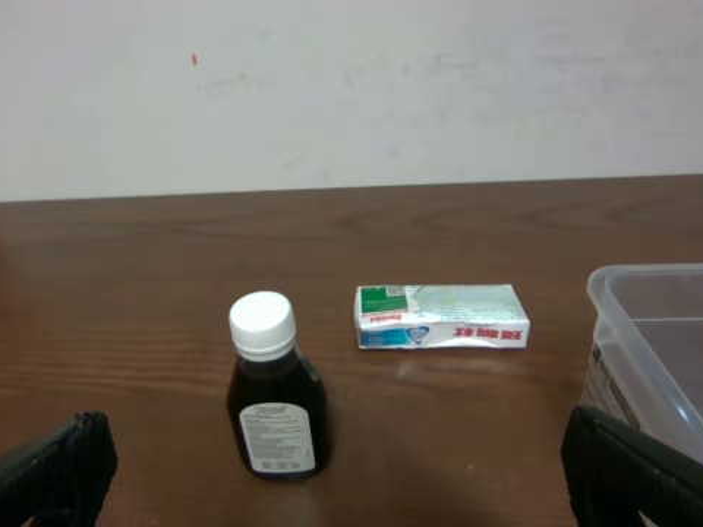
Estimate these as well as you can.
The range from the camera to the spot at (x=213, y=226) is 54cm.
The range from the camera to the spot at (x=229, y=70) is 53cm.
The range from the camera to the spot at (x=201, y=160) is 59cm.
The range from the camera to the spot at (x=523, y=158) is 58cm.
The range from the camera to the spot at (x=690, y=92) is 53cm.
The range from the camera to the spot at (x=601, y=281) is 25cm.
